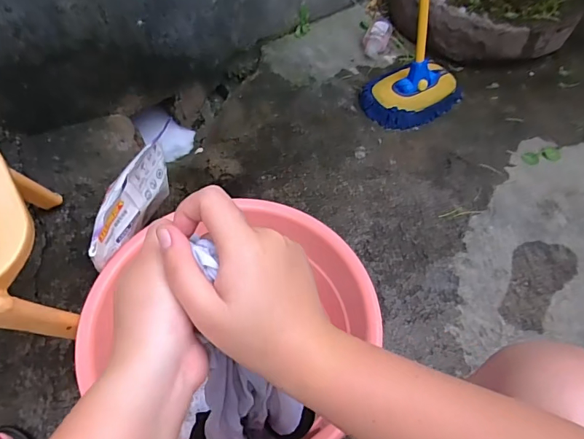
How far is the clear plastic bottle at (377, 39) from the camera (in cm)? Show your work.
Opposite edges: (386, 19), (368, 56)
Real size ≈ 12.0 cm
Apparent size = √((386 − 368)² + (56 − 19)²) = 41 px
Focal length ≈ 420 px
Depth = focal length × real size / apparent size = 420 × 12.0 / 41 = 122.9 cm
